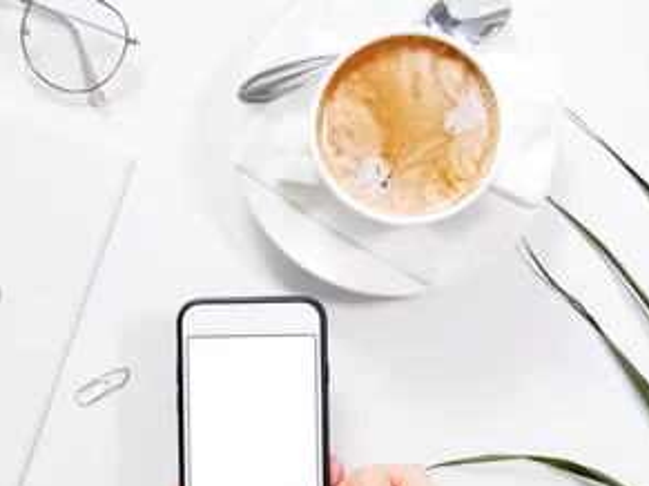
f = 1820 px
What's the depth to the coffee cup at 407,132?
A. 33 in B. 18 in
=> A
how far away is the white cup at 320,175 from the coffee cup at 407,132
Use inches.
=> 2 in
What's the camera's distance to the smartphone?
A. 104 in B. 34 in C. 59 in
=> B
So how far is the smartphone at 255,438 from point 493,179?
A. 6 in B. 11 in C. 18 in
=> A
